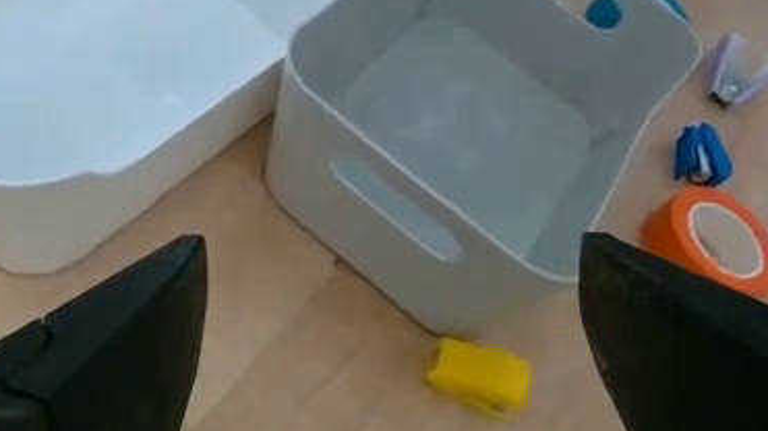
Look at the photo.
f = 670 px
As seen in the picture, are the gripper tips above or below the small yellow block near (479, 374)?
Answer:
above
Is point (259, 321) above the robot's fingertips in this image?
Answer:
no
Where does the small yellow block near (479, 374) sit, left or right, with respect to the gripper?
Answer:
right
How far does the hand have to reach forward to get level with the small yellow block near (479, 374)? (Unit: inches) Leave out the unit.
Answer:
4.6
